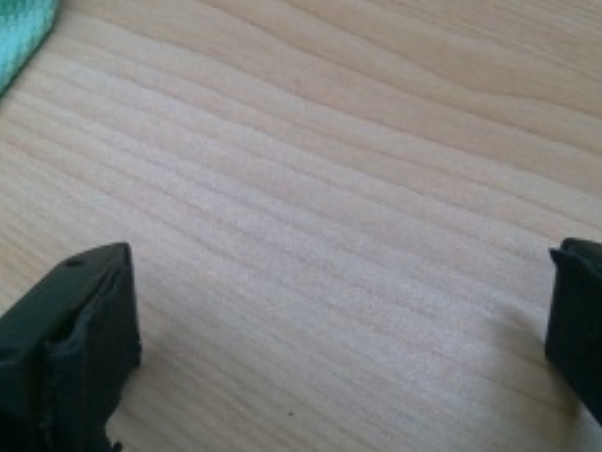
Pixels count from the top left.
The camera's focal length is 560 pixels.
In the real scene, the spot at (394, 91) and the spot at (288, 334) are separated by 6.6 centimetres, point to point.
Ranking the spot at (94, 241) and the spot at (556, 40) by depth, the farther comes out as the spot at (556, 40).
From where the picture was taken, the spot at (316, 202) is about 12.1 centimetres away.
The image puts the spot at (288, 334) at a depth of 10.7 centimetres.
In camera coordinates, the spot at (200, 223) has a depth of 11.8 centimetres.
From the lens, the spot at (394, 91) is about 13.7 centimetres away.
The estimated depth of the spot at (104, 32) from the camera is 14.6 centimetres.
